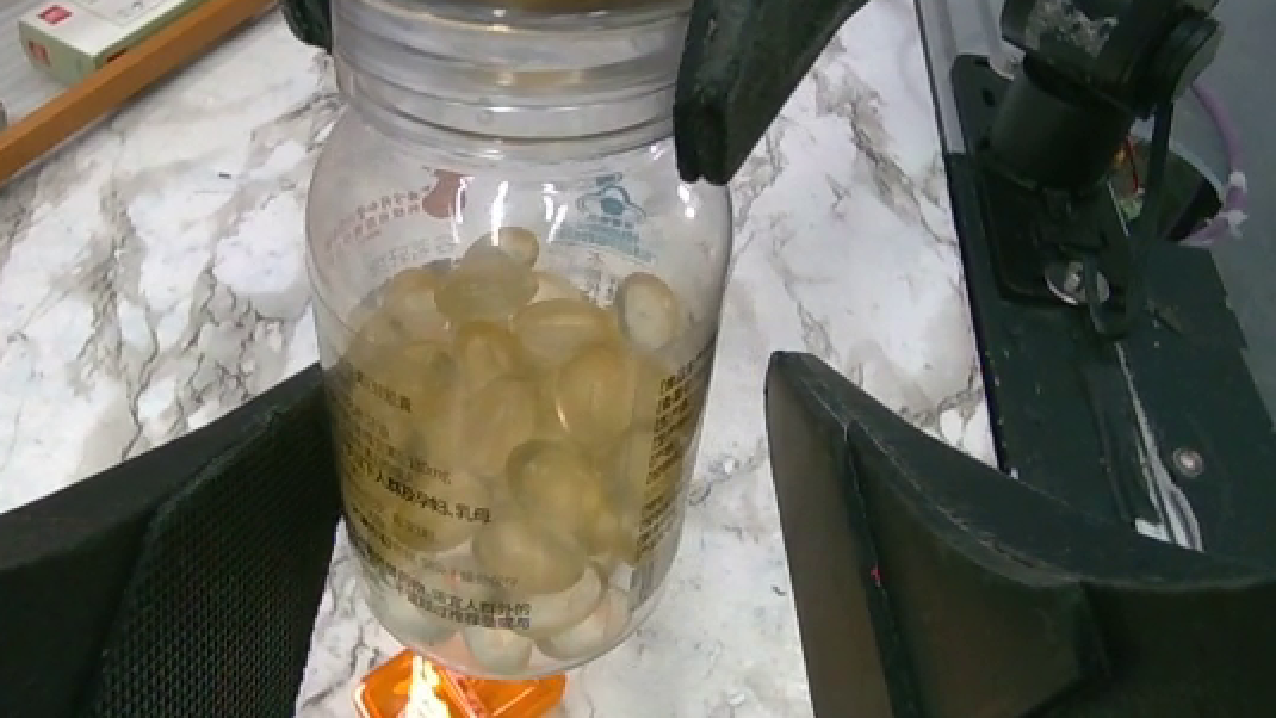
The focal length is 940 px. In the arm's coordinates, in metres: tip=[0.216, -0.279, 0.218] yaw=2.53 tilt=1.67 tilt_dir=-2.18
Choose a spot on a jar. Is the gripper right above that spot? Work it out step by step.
Jar: at (516, 263)
Going straight down, the gripper lands at: (562, 374)
Gap right in the image ≈ -0.004 m
Gap up in the image ≈ -0.029 m, ignoring height (the point only appears above the landing spot because of the viewpoint)
Image right, in the arm's axes = (cos(yaw), sin(yaw)) = (cos(2.53), sin(2.53)) = (-0.819, 0.574)
Image up, in the arm's axes = (-sin(yaw), cos(yaw)) = (-0.574, -0.819)
Move = gap right * image right + gap up * image up = -0.004 * (-0.819, 0.574) + (-0.029) * (-0.574, -0.819) = (0.020, 0.021) m
Target = tip + move = (0.216, -0.279) + (0.020, 0.021) = (0.236, -0.258) m
Length of the move = sqrt(0.020^2 + 0.021^2) = 0.029 m
Lined up (within 0.02 m)? 0.029 >= 0.02, so no
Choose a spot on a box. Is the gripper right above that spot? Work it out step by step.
Box: at (82, 29)
Going straight down, the gripper lands at: (562, 374)
Gap right in the image ≈ -0.254 m
Gap up in the image ≈ 0.333 m
Image right, in the arm's axes = (cos(yaw), sin(yaw)) = (cos(2.53), sin(2.53)) = (-0.819, 0.574)
Image up, in the arm's axes = (-sin(yaw), cos(yaw)) = (-0.574, -0.819)
Move = gap right * image right + gap up * image up = -0.254 * (-0.819, 0.574) + 0.333 * (-0.574, -0.819) = (0.017, -0.419) m
Target = tip + move = (0.216, -0.279) + (0.017, -0.419) = (0.233, -0.698) m
Length of the move = sqrt(0.017^2 + (-0.419)^2) = 0.419 m
Lined up (within 0.02 m)? 0.419 >= 0.02, so no
